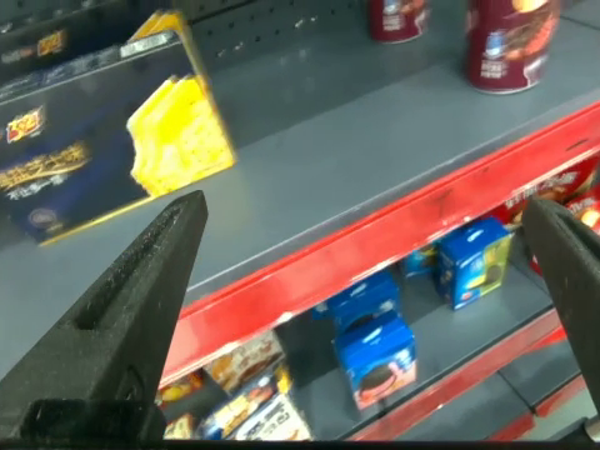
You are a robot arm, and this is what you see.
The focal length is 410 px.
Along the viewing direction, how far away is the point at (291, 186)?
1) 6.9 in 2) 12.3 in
2
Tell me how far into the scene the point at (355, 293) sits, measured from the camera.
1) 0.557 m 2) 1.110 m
1
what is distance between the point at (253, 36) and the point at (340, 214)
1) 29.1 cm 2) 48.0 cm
1
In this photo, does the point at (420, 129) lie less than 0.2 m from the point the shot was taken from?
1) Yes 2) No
2
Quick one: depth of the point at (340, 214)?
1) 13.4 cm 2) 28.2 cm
2
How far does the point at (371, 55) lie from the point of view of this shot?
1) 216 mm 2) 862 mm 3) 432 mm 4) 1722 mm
3
